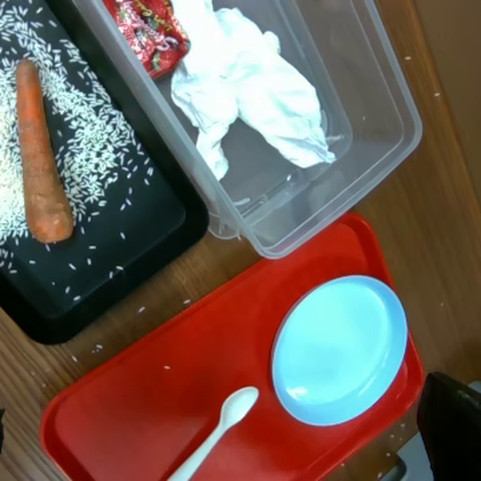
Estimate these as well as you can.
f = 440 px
Operator: Looking at the image, is the carrot stick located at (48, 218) situated on the gripper's left or right?
Robot: left
Operator: Looking at the image, is the black tray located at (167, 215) situated on the gripper's left or right?
Robot: left
Operator: How far forward along the tool axis does the black tray sit relative to the gripper's fingertips (inches)?
Robot: 12.3
